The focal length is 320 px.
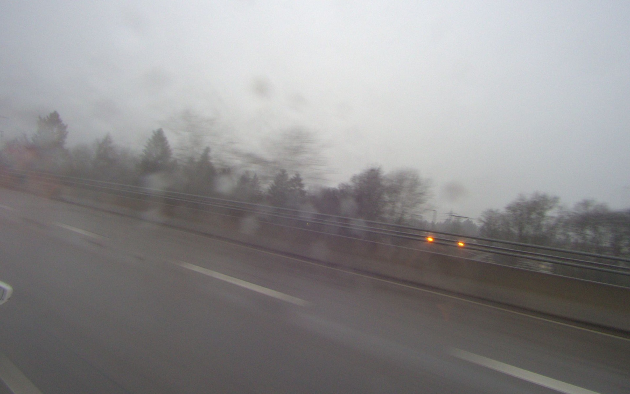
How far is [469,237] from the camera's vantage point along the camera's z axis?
9.27m

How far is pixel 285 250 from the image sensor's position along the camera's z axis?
10.0 m

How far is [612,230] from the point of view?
5742cm

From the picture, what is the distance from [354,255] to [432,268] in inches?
81.6

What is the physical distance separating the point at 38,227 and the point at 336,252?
28.0 ft

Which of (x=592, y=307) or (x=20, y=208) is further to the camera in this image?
(x=20, y=208)

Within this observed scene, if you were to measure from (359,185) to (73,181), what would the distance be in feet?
145

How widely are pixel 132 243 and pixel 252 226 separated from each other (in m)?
3.75

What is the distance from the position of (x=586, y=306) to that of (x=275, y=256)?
7.22 meters

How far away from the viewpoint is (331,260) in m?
9.16

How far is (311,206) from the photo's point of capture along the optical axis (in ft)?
70.4

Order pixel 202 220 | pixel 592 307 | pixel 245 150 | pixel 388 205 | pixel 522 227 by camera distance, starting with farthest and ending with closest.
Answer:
pixel 522 227 > pixel 388 205 > pixel 245 150 > pixel 202 220 > pixel 592 307

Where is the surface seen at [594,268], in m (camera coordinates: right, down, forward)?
(5.52, 1.19, 6.44)

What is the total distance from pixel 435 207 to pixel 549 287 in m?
40.3

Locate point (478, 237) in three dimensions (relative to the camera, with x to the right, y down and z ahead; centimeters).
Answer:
(385, 73, 766)

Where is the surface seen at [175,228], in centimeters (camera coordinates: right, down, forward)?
(-549, 86, 1258)

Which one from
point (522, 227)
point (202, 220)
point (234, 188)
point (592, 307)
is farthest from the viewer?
point (522, 227)

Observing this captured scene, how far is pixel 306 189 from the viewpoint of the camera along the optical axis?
22.2m

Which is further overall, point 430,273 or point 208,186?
point 208,186

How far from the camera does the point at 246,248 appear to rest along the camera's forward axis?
10.3 metres

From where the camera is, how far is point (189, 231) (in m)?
12.0

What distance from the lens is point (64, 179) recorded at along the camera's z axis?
25.5m
